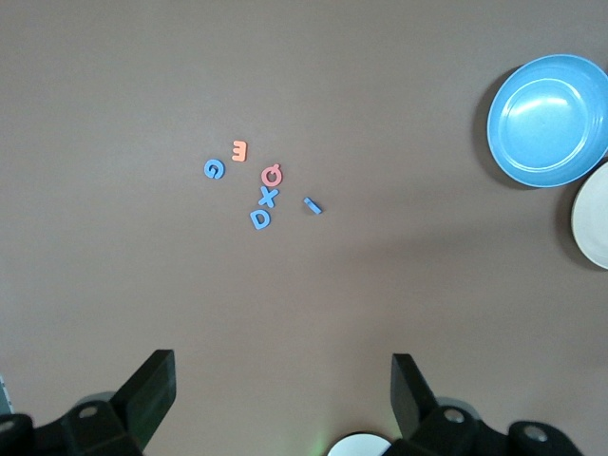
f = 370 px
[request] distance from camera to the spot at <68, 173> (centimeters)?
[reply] 62.1 cm
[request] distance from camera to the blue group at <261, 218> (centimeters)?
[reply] 62.8 cm
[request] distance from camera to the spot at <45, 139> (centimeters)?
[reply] 61.1 cm
